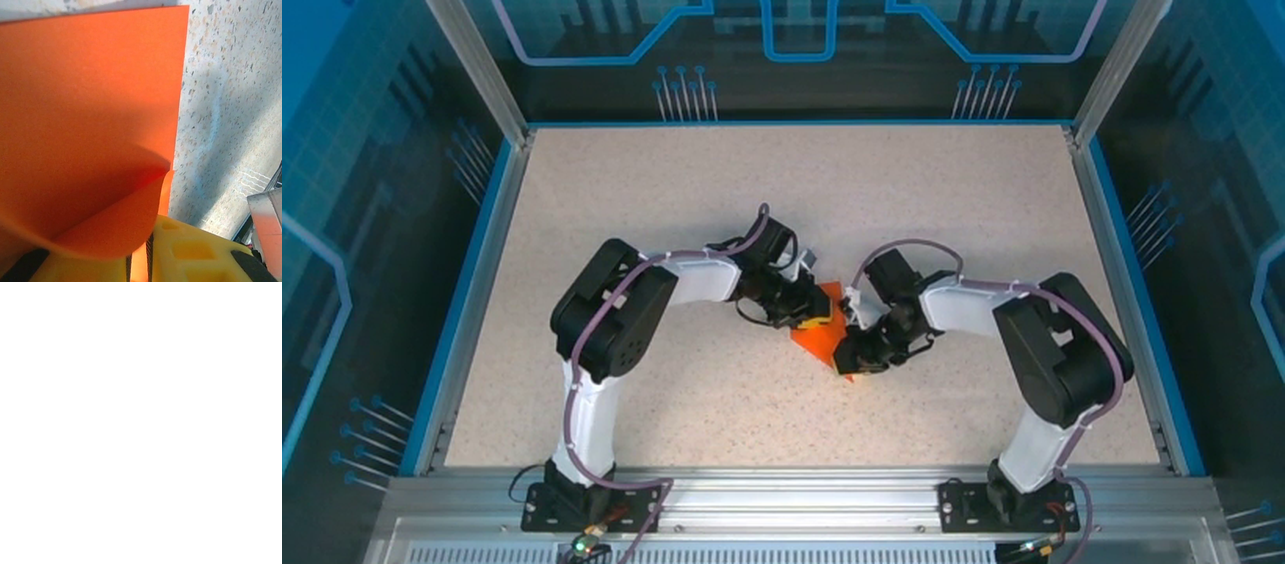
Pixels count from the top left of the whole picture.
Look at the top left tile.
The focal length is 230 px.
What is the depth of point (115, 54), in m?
0.065
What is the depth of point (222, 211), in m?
0.241
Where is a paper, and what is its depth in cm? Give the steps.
Position in the image: (65, 117)
Edges: (68, 16), (68, 252)
Size in the image = 252 - 16 = 236 px
Real size ≈ 6.0 cm
Depth = focal length · real size / size in the image = 230 · 6.0 / 236 = 5.8 cm
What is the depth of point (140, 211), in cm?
8.4
